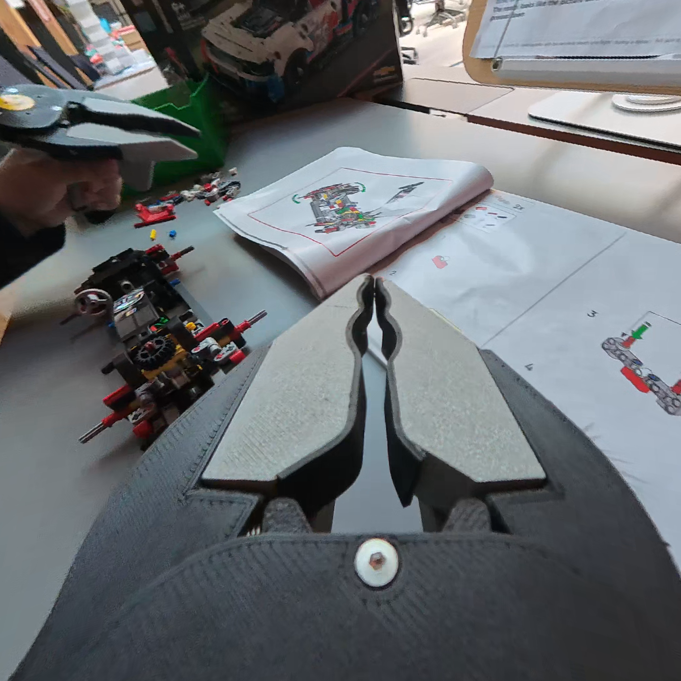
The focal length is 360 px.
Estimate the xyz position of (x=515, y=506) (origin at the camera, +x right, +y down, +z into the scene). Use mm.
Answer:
(30, 28, 60)

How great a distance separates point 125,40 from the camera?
276.3cm

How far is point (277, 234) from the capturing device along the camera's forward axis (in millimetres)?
333

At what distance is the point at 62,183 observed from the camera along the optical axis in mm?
358

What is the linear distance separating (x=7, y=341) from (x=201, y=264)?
0.677 feet

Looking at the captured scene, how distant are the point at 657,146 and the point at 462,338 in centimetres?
36.3

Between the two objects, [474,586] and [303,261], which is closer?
[474,586]

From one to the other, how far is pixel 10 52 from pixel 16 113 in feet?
5.528

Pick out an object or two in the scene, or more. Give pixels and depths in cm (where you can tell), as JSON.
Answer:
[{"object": "partly built brick car chassis", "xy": [150, 332]}, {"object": "green bin", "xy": [187, 118]}, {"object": "booklet", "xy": [355, 206], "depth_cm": 33.7}]

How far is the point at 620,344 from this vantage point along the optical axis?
0.588ft

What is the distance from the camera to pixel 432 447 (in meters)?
0.070

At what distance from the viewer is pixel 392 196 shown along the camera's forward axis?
0.335m

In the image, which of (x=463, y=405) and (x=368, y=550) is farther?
(x=463, y=405)

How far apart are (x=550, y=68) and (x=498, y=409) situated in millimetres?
364

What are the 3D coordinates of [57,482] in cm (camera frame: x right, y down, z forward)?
(-17.2, 8.6, 25.0)

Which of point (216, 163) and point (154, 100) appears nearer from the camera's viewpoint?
point (216, 163)

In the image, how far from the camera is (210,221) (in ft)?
1.508

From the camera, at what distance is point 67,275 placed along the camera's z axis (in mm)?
475
